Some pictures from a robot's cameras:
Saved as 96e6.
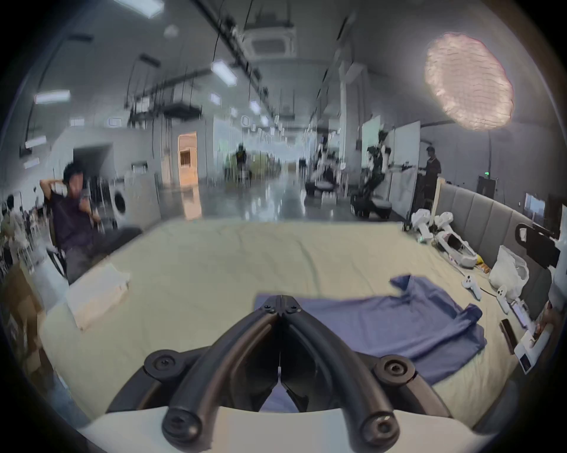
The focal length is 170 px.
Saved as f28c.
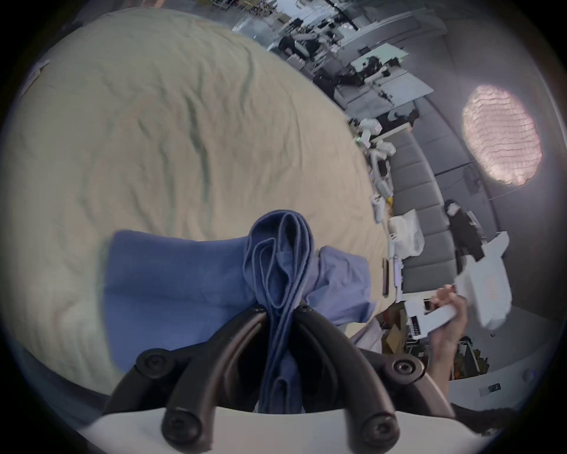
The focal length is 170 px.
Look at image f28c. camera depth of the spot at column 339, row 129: 0.65 m.
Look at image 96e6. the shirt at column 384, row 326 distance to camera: 0.32 m.
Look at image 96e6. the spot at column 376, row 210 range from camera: 2.42 m.
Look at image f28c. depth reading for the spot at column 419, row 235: 0.75 m.
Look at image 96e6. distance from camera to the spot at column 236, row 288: 0.45 m.
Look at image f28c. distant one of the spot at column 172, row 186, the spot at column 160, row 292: The spot at column 172, row 186.
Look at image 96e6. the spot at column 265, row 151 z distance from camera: 6.48 m.
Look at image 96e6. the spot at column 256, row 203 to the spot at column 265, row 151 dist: 4.13 m.
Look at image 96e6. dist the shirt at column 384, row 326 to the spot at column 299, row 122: 7.45 m.
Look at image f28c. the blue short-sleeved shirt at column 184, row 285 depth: 0.14 m.
